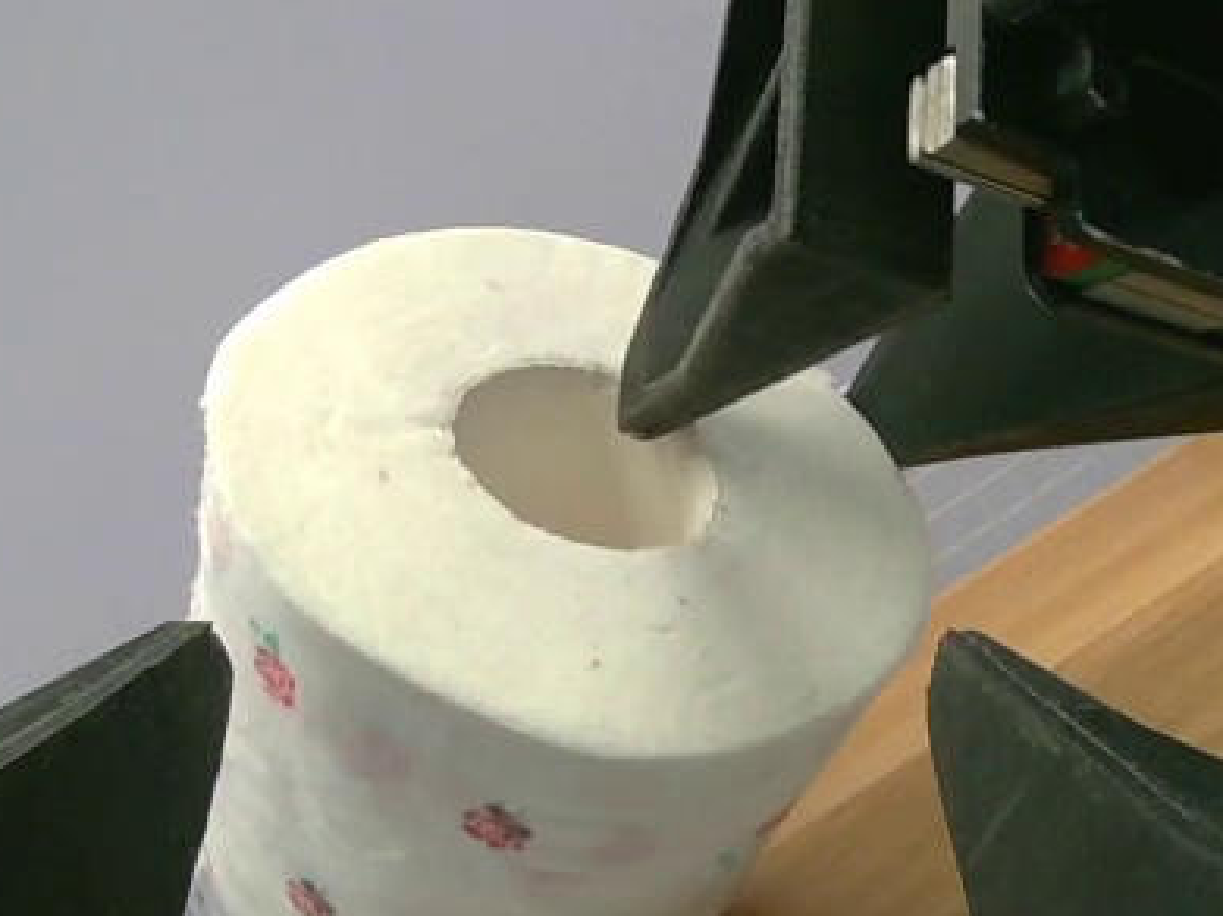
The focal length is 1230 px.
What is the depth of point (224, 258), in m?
0.571
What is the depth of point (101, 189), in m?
0.558
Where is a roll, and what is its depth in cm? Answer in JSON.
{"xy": [553, 654], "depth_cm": 15.6}
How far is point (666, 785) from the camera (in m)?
0.154
